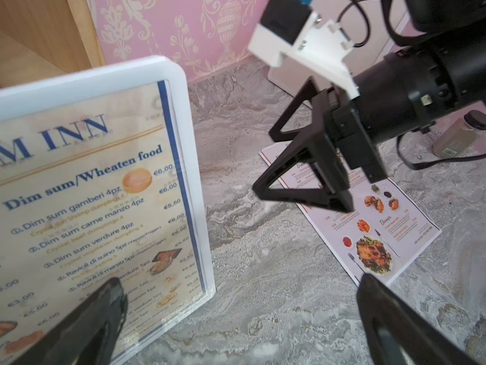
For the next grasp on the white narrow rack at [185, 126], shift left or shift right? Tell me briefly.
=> That's left.
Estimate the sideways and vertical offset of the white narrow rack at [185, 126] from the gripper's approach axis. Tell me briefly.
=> The gripper should go 37 mm left and 30 mm up.
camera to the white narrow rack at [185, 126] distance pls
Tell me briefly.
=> It's roughly 159 mm from the lens.
